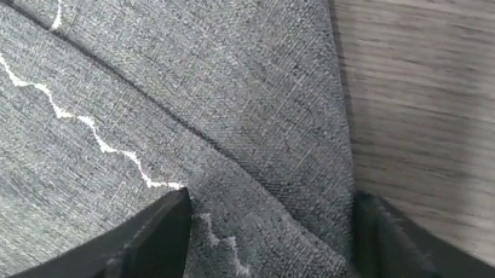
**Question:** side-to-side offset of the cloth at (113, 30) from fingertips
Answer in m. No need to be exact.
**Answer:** 0.06 left

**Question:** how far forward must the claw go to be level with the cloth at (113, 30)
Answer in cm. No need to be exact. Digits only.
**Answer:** 5

